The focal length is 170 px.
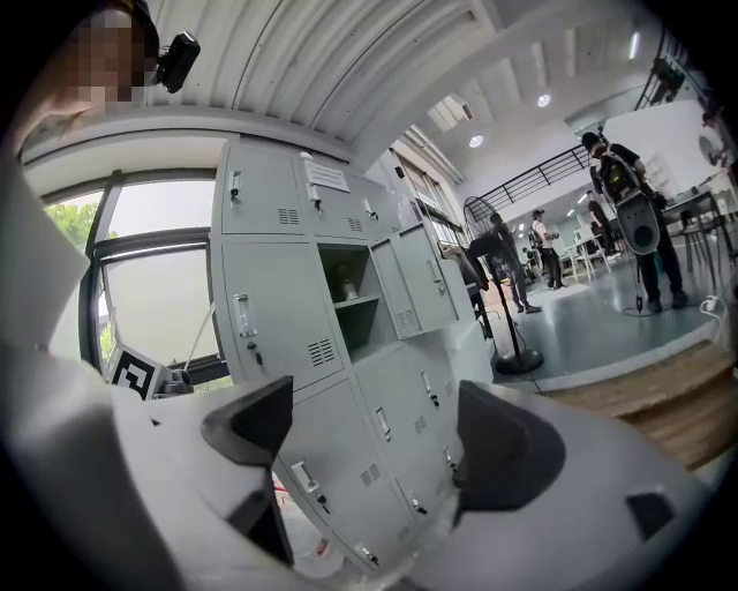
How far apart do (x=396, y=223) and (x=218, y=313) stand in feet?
3.019

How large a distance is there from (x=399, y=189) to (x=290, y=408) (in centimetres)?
276.8

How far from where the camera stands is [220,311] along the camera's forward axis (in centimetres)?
33.2

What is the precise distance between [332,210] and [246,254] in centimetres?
39.2

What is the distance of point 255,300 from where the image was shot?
39.3 cm

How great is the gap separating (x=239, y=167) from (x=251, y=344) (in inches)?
23.26

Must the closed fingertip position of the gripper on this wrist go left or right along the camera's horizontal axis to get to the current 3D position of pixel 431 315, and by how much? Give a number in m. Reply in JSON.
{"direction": "right", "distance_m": 0.230}

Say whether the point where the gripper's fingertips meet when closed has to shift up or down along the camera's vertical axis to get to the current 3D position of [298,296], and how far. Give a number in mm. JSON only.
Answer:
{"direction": "up", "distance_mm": 53}

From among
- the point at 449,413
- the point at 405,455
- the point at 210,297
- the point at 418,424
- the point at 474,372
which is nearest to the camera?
the point at 210,297

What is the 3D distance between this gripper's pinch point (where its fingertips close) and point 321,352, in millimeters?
403

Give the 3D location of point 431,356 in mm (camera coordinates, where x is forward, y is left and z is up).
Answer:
(794, -283, -290)

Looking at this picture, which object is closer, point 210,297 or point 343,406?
point 210,297

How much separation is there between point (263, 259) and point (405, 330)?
1.847 feet

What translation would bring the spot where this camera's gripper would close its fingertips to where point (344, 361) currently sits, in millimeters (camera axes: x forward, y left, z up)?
(400, 81, -147)

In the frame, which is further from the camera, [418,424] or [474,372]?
[474,372]

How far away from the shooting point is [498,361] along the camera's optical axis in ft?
4.305

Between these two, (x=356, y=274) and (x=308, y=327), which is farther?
(x=356, y=274)

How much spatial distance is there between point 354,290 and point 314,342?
0.408m

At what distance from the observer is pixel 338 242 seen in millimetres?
632

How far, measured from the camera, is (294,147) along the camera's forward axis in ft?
3.961

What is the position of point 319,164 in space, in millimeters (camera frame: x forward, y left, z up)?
(693, 253, 625)

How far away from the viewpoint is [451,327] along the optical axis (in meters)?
0.921

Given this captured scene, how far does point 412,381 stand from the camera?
26.03 inches

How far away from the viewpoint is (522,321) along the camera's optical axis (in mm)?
2028

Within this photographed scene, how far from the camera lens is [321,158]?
1.381 m

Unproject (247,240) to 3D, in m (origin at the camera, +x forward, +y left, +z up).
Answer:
(0.413, 0.352, 0.155)

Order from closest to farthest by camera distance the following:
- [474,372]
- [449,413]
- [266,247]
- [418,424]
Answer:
[266,247], [418,424], [449,413], [474,372]
